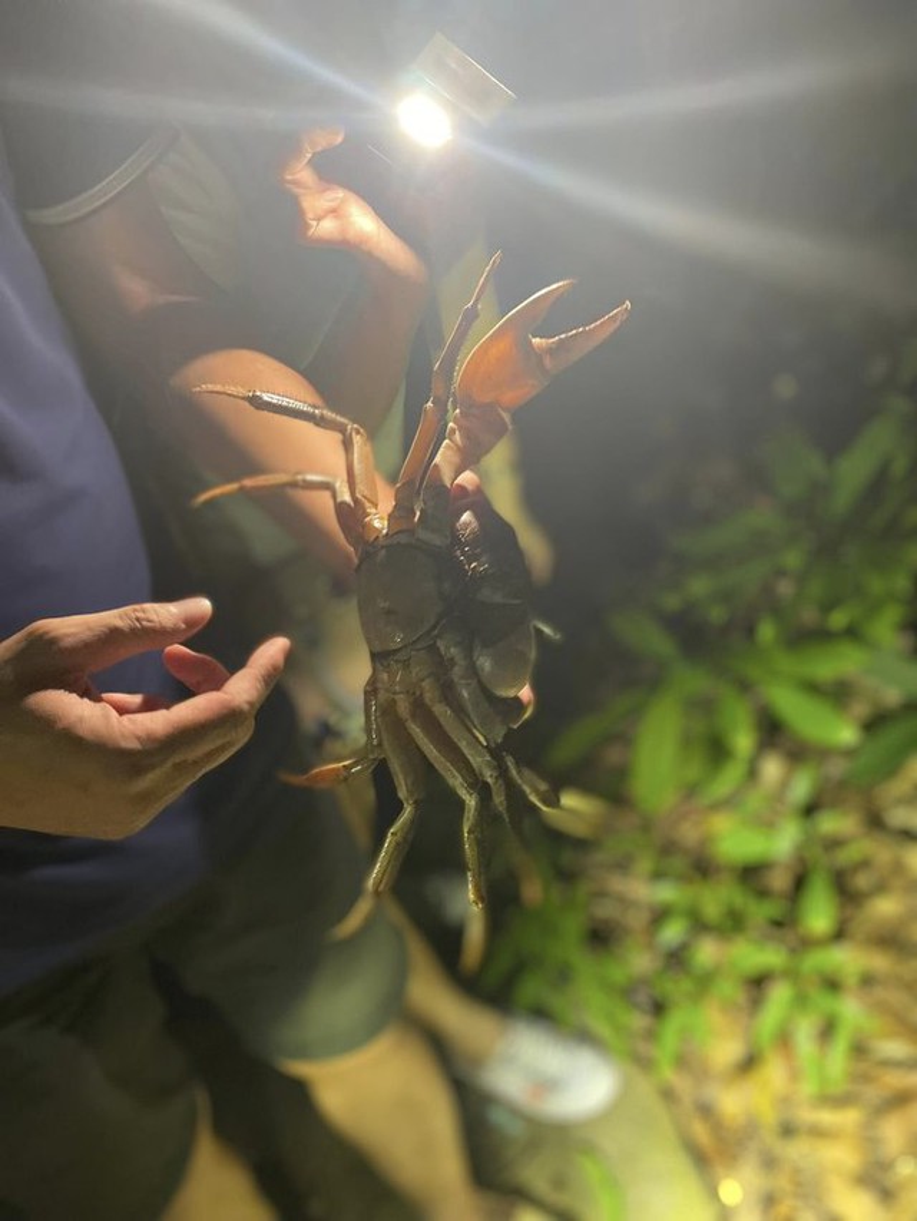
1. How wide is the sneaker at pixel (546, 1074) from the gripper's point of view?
11.4 centimetres
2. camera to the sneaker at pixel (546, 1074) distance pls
150.2 centimetres
